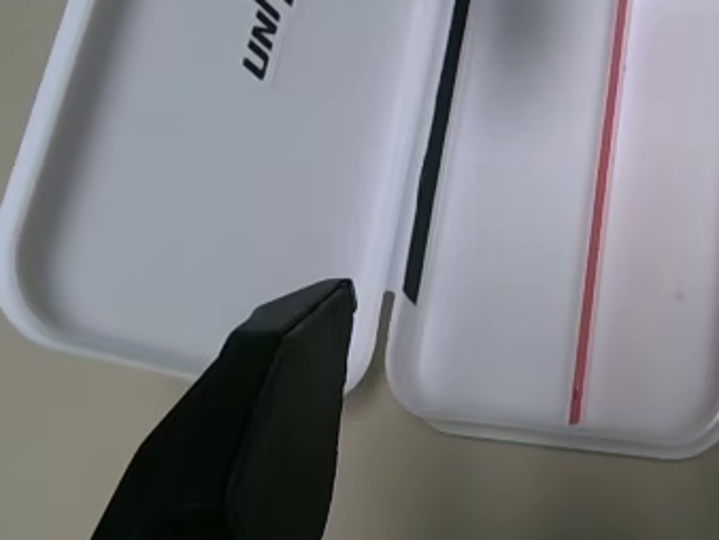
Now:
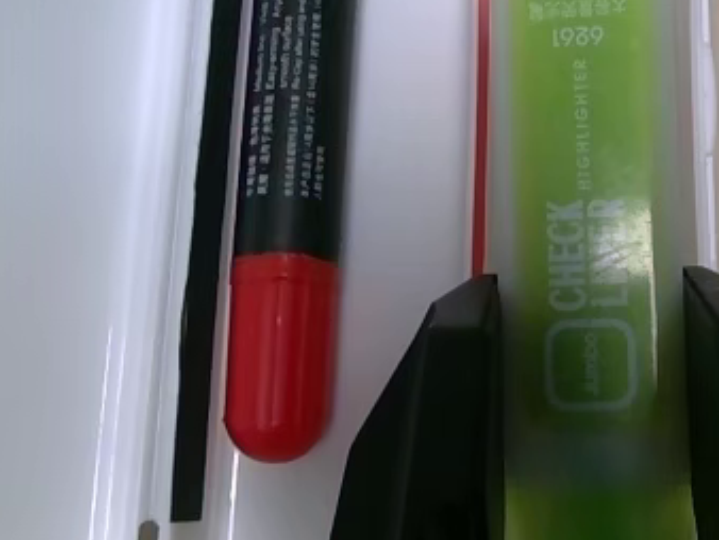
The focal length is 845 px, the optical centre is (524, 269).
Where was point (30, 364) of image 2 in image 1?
[335, 188]
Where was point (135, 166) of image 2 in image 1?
[398, 90]
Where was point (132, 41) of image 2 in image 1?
[404, 18]
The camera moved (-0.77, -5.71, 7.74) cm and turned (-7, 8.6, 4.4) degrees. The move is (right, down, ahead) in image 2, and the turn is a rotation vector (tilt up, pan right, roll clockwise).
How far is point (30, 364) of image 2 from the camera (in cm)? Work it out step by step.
Match in image 1: (335, 188)
Lens distortion: small
Without the rotation = (335, 188) rotated by (7, -8.6, -4.4) degrees = (181, 96)
Parallax in y = 96 - 364 = -268 px
Pixels from centre = 96 - 269 = -173 px
Depth = (focal length * move down - pixels from centre * move ahead) / parallax = (845 * (-5.71) - (-173) * 7.74) / (-268) = (-4824.95 - (-1339.02)) / (-268) = -3485.93 / (-268) = 13.0 cm
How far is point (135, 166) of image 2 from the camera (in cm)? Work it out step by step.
Match in image 1: (398, 90)
Lens distortion: small
Without the rotation = (398, 90) rotated by (7, -8.6, -4.4) degrees = (239, -14)
Parallax in y = -14 - 166 = -180 px
Pixels from centre = -14 - 269 = -283 px
Depth = (focal length * move down - pixels from centre * move ahead) / parallax = (845 * (-5.71) - (-283) * 7.74) / (-180) = (-4824.95 - (-2190.42)) / (-180) = -2634.53 / (-180) = 14.6 cm
